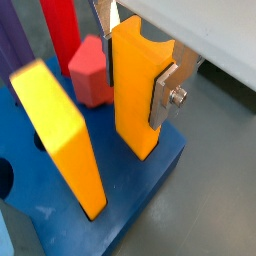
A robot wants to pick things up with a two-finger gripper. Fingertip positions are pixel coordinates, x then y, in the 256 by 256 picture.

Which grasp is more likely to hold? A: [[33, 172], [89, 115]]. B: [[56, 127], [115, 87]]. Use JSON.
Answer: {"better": "A", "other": "finger_hits_object"}

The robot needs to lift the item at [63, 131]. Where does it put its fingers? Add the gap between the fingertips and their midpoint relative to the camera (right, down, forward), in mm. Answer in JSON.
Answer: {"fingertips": [[32, 164], [88, 117]], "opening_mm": 43, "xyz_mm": [-43, 5, 108]}

